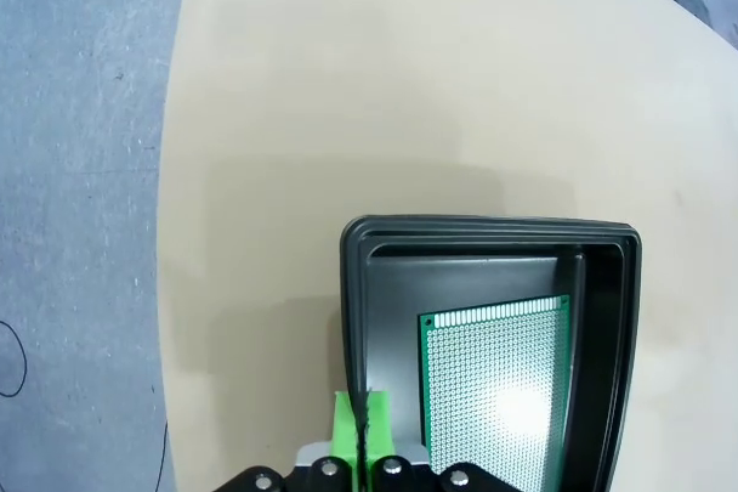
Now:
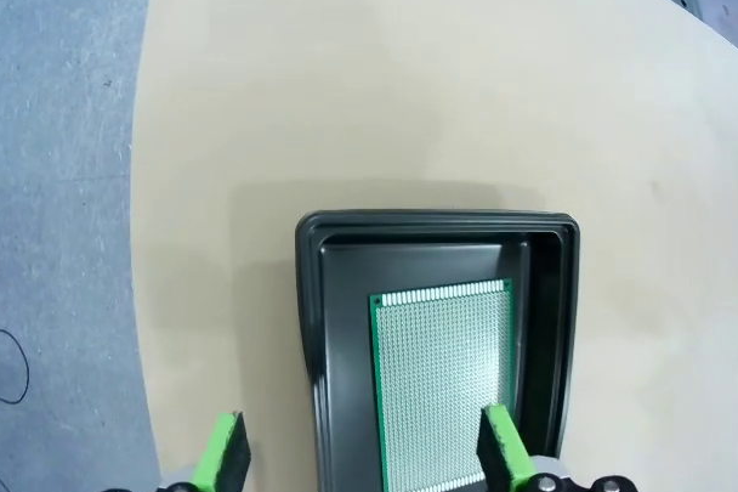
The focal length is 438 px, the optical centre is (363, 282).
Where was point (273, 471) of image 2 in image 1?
hidden
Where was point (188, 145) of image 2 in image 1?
[224, 126]
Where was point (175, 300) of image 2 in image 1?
[202, 289]
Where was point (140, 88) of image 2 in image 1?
[174, 64]
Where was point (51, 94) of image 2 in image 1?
[61, 84]
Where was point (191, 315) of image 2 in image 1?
[218, 305]
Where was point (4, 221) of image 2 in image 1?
[8, 211]
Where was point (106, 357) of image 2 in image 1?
[106, 353]
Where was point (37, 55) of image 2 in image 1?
[48, 45]
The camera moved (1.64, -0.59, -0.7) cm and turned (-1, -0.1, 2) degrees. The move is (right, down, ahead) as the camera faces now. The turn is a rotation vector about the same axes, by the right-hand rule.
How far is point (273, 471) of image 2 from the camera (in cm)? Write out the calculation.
Match in image 1: hidden, so can't triangulate
Estimated depth ≈ 20.4 cm
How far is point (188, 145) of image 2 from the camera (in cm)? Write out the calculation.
Match in image 1: (224, 126)
Lens distortion: too large to triangulate
Estimated depth ≈ 17.6 cm
